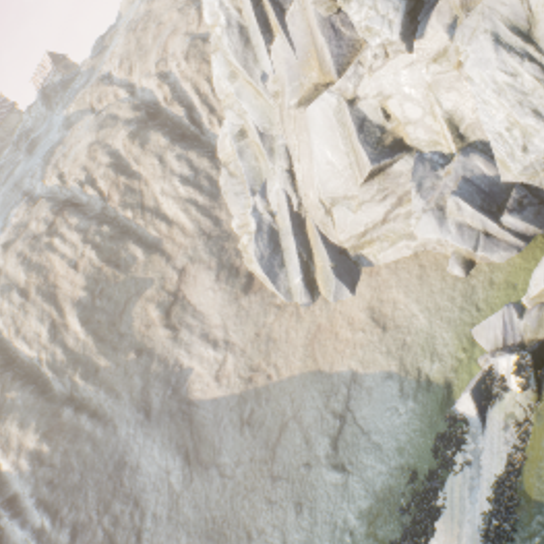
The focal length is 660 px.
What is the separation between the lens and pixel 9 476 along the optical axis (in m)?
36.0

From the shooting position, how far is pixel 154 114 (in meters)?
44.1

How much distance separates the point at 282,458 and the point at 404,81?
571 inches

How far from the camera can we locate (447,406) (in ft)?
67.8

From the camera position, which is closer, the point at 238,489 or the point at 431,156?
the point at 431,156

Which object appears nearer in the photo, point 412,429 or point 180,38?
point 412,429

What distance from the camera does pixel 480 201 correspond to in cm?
2092

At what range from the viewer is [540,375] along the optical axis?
692 inches

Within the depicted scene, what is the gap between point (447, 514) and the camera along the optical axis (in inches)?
755

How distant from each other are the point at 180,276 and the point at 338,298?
36.4ft

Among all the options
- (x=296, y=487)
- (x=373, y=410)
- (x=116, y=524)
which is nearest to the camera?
(x=373, y=410)

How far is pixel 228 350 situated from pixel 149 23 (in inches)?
1231

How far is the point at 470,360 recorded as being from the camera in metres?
20.5

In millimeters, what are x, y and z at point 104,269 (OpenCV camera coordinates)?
(-9327, -498, 39468)

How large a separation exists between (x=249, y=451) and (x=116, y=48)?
39.2 meters

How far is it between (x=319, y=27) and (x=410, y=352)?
13.1 meters

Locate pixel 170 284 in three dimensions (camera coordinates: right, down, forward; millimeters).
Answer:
(-5092, 316, 35822)

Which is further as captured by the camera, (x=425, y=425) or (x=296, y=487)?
(x=296, y=487)

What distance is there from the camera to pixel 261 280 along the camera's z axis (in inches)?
1230

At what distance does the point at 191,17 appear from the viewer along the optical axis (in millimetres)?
43492

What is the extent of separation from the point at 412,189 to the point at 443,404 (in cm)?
724

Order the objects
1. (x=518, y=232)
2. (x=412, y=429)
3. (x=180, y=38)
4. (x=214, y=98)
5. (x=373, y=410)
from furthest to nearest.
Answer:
(x=180, y=38) → (x=214, y=98) → (x=373, y=410) → (x=412, y=429) → (x=518, y=232)

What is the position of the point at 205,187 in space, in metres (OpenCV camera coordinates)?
(-3.50, -4.84, 36.42)
